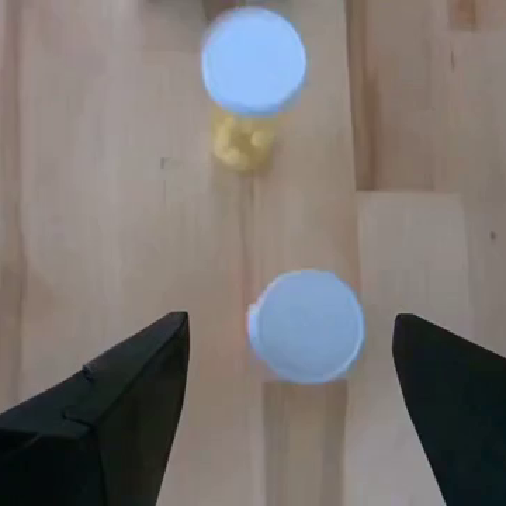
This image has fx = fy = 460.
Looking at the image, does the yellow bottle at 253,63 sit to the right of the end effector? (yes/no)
No
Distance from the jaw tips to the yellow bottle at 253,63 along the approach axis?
Approx. 0.026 m
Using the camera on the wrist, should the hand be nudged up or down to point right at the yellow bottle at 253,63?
Up
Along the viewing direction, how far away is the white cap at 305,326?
Approx. 0.105 m
